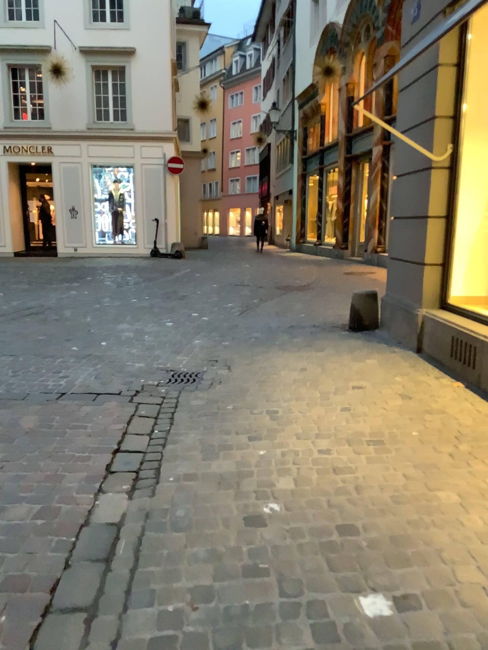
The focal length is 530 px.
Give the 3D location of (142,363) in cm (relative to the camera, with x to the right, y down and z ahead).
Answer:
(-86, 39, 456)

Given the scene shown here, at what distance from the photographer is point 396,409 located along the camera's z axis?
3418mm

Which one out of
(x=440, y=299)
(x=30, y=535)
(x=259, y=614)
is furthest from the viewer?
(x=440, y=299)

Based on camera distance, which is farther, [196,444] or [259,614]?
[196,444]

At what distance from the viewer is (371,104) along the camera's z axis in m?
3.85

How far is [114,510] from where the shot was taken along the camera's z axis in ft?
7.63

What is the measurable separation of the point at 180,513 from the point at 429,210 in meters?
3.49

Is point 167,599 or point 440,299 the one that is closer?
point 167,599

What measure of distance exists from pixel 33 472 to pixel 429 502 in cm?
187

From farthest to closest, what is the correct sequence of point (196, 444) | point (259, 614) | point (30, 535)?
1. point (196, 444)
2. point (30, 535)
3. point (259, 614)

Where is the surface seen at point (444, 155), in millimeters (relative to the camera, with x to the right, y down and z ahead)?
(1693, -1368, 4484)

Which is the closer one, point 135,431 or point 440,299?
point 135,431

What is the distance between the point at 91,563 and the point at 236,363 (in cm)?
270

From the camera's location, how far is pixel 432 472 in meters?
2.56

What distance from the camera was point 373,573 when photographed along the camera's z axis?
1.87m

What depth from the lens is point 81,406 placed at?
3.55 meters

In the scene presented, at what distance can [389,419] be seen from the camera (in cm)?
326

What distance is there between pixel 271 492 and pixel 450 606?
36.6 inches

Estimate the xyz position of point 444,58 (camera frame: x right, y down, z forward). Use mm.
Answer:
(1673, -2152, 4430)

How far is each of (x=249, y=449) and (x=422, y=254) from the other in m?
2.73

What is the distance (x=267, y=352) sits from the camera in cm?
485

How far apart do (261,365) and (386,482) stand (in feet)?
6.85

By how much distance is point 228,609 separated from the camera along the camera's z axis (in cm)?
172
